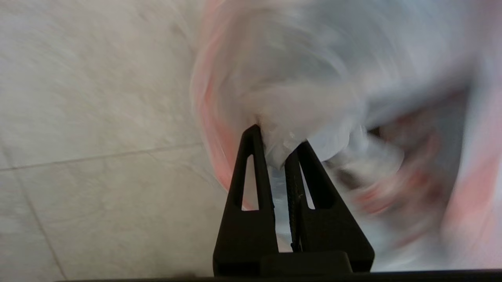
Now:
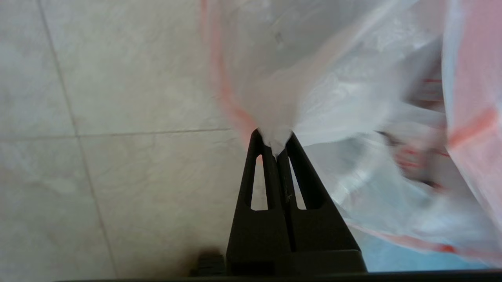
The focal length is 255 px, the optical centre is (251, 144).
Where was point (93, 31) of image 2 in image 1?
[13, 49]
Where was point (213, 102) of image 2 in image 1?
[167, 117]
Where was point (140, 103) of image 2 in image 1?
[83, 126]
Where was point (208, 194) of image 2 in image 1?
[174, 218]
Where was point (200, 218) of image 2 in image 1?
[169, 243]
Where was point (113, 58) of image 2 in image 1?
[42, 78]
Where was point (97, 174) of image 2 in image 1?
[44, 208]
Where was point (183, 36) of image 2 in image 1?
[122, 47]
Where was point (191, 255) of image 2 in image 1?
out of view
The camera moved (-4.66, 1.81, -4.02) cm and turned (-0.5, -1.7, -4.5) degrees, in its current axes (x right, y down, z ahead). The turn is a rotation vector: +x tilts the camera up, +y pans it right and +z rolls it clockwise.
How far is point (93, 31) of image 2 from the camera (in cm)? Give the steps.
Same point in image 1: (13, 49)
Lens distortion: small
Without the rotation = (13, 49) rotated by (0.5, 1.7, 4.5) degrees = (34, 31)
Disparity in x = 34 - 93 = -59 px
Pixels from centre = 34 - 251 = -217 px
Depth = (focal length * move right - pixels from centre * move ahead) / disparity = (255 * (-4.66) - (-217) * (-4.02)) / (-59) = (-1188.3 - 872.34) / (-59) = -2060.64 / (-59) = 34.9 cm
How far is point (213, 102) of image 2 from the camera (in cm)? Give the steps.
Same point in image 1: (167, 117)
Lens distortion: small
Without the rotation = (167, 117) rotated by (0.5, 1.7, 4.5) degrees = (178, 109)
Disparity in x = 178 - 213 = -35 px
Pixels from centre = 178 - 251 = -73 px
Depth = (focal length * move right - pixels from centre * move ahead) / disparity = (255 * (-4.66) - (-73) * (-4.02)) / (-35) = (-1188.3 - 293.46) / (-35) = -1481.76 / (-35) = 42.3 cm
